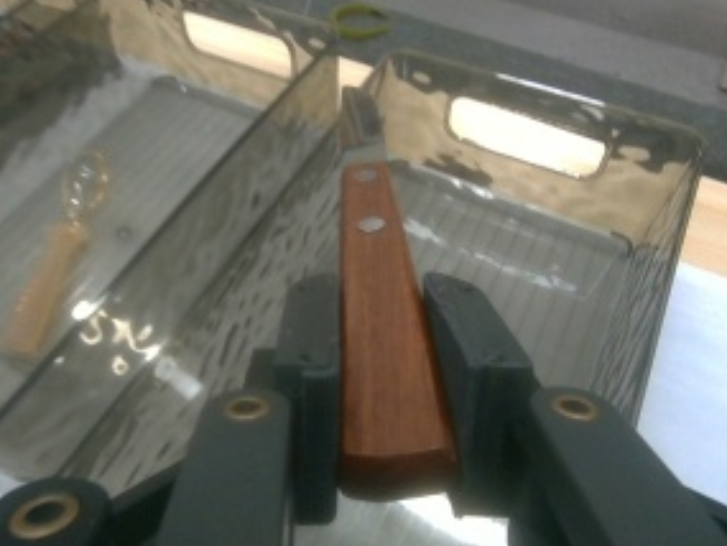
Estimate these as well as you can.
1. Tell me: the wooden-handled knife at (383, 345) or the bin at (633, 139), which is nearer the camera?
the wooden-handled knife
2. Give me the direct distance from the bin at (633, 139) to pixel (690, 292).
About 9.0 cm.
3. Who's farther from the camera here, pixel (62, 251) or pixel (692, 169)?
It would be pixel (62, 251).
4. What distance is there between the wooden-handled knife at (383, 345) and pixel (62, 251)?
That's roughly 26.6 cm.
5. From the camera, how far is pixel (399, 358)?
About 8.8 cm from the camera.
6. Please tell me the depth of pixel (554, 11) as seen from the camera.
Around 154.6 cm.
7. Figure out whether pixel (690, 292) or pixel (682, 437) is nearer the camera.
The closer one is pixel (682, 437).
